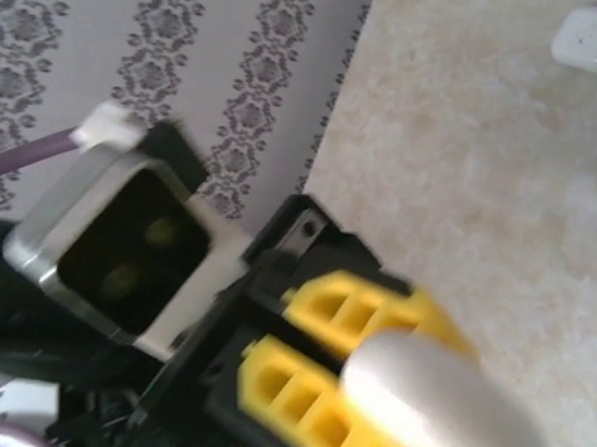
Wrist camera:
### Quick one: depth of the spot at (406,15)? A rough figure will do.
26 in.

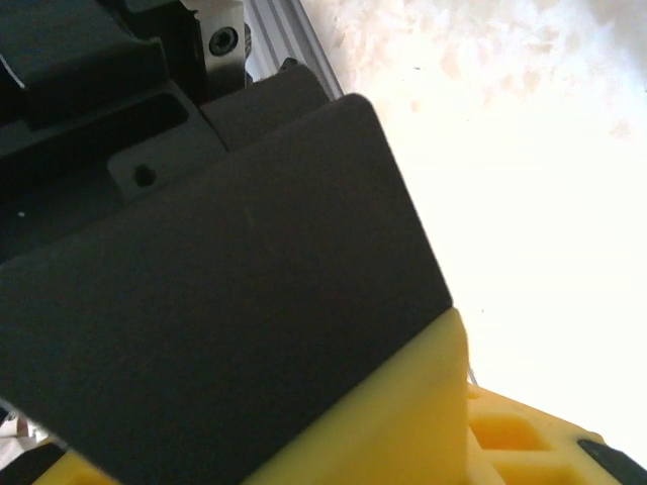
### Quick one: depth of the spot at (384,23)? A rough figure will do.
14 in.

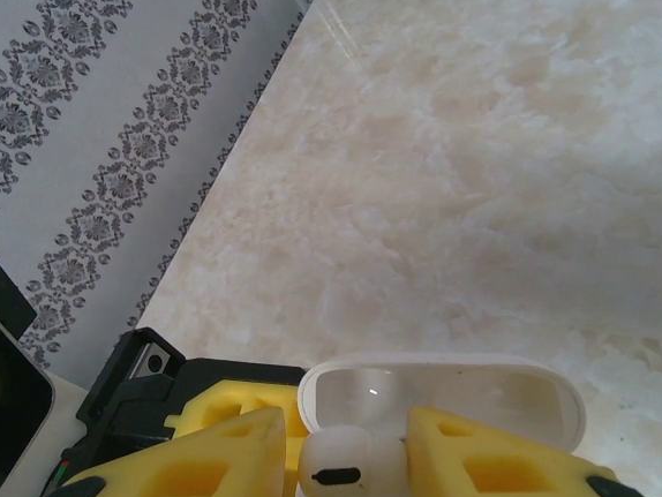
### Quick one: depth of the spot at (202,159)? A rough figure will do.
26 in.

